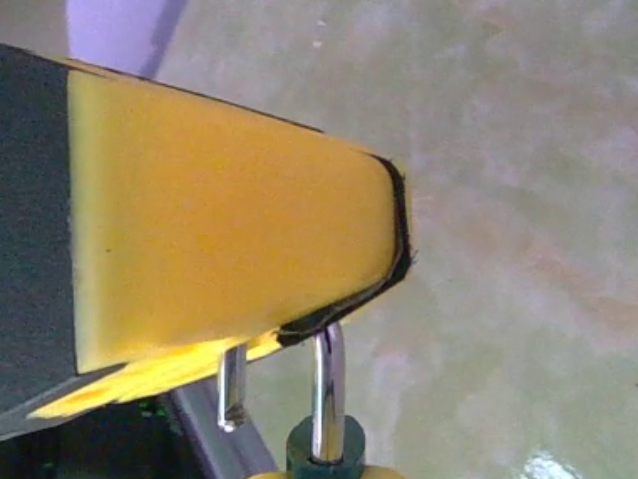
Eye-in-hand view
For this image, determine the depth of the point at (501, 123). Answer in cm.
24.0 centimetres
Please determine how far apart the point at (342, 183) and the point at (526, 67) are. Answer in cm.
18.4 centimetres
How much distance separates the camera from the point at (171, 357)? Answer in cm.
7.9 centimetres
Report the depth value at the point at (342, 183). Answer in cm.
7.7 centimetres
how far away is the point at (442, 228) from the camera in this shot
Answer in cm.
25.1 centimetres
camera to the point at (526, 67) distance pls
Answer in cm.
23.7 centimetres
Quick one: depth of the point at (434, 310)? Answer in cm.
24.6 centimetres
